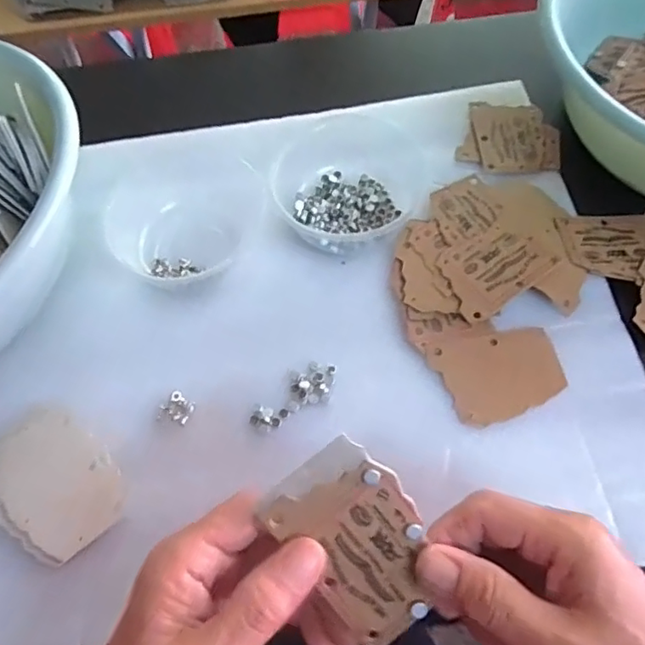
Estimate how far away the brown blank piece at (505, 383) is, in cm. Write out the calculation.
Edge pixels: (447, 391), (553, 348)
Real span ≈ 7.2 cm
Span in the image = √((553 − 447)² + (391 − 348)²) = 114 px
Focal length ≈ 580 px
Distance = focal length × real span ÷ span in the image = 580 × 7.2 ÷ 114 = 36.6 cm
